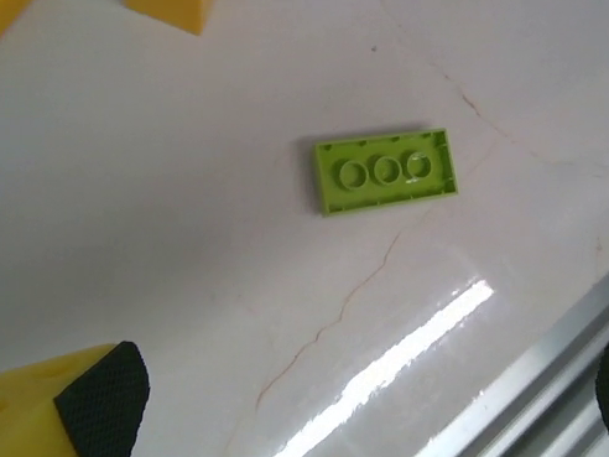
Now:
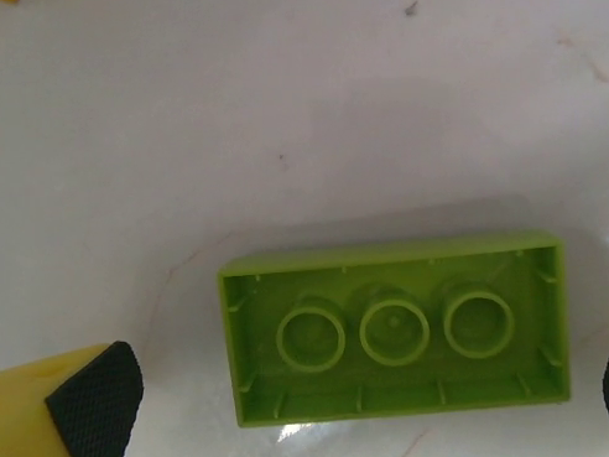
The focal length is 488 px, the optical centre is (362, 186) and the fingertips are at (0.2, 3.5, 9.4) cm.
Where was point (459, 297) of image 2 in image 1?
[411, 155]
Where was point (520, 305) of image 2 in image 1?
[434, 157]
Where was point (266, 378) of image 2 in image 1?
[333, 199]
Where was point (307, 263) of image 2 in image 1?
[353, 138]
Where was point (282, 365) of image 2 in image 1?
[340, 193]
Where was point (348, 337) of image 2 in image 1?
[369, 174]
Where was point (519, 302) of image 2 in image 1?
[433, 156]
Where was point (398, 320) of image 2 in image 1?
[389, 165]
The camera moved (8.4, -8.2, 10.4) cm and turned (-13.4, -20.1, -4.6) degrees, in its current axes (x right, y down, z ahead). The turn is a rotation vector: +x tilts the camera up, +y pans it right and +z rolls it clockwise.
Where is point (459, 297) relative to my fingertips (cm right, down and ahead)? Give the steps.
In image 1: (411, 155)
Lens distortion: small
Corrected for the turn = (411, 155) rotated by (13.4, 20.1, 4.6) degrees = (614, 38)
Parallax in y = 38 − 297 = -259 px
Pixels from centre = 38 − 186 = -148 px
Depth = (focal length × move down − pixels from centre × move ahead) / parallax = (488 × (-8.2) − (-148) × 10.4) / (-259) = (-4001.6 − (-1539.2)) / (-259) = -2462.4 / (-259) = 9.5 cm
Right of the camera = (x − centre x) × depth / focal length = (459 − 362) × 9.5 / 488 = 1.9 cm
Down from the camera = (y − centre y) × depth / focal length = (297 − 186) × 9.5 / 488 = 2.2 cm
From the fingertips = (right, down, depth) − fingertips = (1.9, 2.2, 9.5) − (0.2, 3.5, 9.4) = (1.7, -1.3, 0.1) cm
Between the fingers? maybe
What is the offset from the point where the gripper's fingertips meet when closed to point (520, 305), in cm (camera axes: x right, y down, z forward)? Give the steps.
In image 1: (434, 157)
Lens distortion: small
Corrected for the turn = (434, 157) rotated by (13.4, 20.1, 4.6) degrees = (643, 41)
Parallax in y = 41 − 305 = -264 px
Pixels from centre = 41 − 186 = -145 px
Depth = (focal length × move down − pixels from centre × move ahead) / parallax = (488 × (-8.2) − (-145) × 10.4) / (-264) = (-4001.6 − (-1508)) / (-264) = -2493.6 / (-264) = 9.4 cm
Right of the camera = (x − centre x) × depth / focal length = (520 − 362) × 9.4 / 488 = 3.0 cm
Down from the camera = (y − centre y) × depth / focal length = (305 − 186) × 9.4 / 488 = 2.3 cm
From the fingertips = (right, down, depth) − fingertips = (3.0, 2.3, 9.4) − (0.2, 3.5, 9.4) = (2.8, -1.2, 0.0) cm
Between the fingers? maybe
